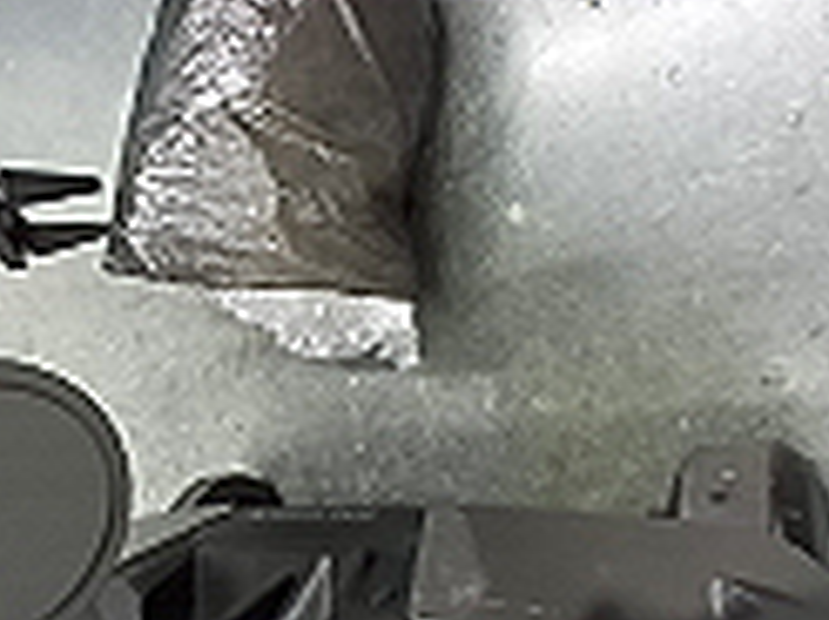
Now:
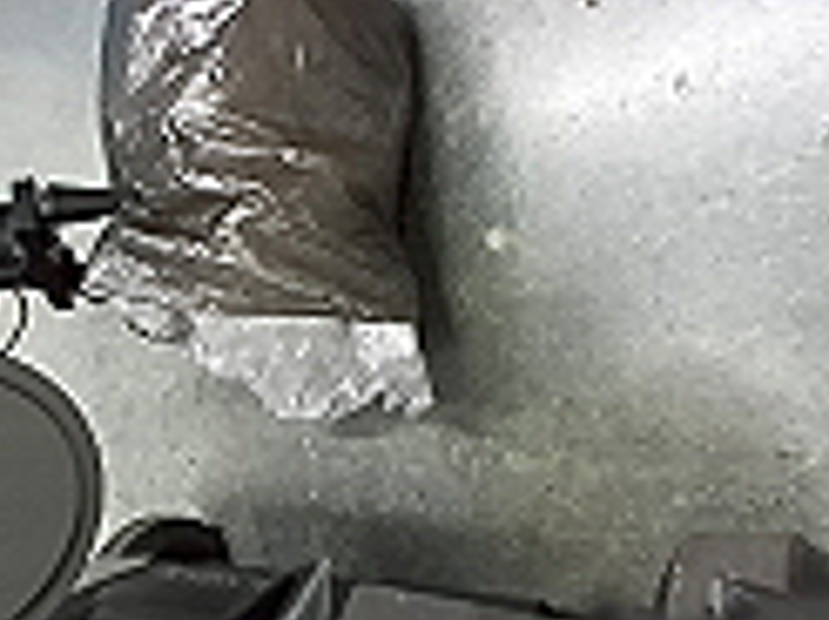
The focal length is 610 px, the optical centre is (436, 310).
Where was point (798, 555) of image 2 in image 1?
[779, 455]
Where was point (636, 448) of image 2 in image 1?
[646, 385]
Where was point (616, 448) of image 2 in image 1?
[628, 386]
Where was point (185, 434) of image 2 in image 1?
[231, 403]
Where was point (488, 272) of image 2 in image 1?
[511, 243]
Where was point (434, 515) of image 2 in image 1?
[473, 456]
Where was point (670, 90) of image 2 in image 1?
[665, 81]
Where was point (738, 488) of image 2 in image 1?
[731, 411]
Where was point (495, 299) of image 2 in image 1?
[519, 266]
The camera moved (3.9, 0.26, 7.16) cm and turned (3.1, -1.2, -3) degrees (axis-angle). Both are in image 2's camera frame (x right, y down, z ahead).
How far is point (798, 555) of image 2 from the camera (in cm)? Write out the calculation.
Match in image 1: (779, 455)
Lens distortion: small
With the camera's turn undone = (779, 455) rotated by (-3.1, 1.2, 3) degrees = (792, 511)
Shift in y = 511 - 555 = -44 px
Pixels from centre = 511 - 310 = 201 px
Depth = (focal length · move down - pixels from centre · move ahead) / shift = (610 · 0.26 - 201 · 7.16) / (-44) = (158.6 - 1439.16) / (-44) = -1280.56 / (-44) = 29.1 cm
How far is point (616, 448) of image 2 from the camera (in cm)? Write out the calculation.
Match in image 1: (628, 386)
Lens distortion: small
With the camera's turn undone = (628, 386) rotated by (-3.1, 1.2, 3) degrees = (639, 431)
Shift in x = 639 - 616 = 23 px
Pixels from centre = 639 - 436 = 203 px
Depth = (focal length · move right - pixels from centre · move ahead) / shift = (610 · 3.9 - 203 · 7.16) / 23 = (2379 - 1453.48) / 23 = 925.52 / 23 = 40.2 cm
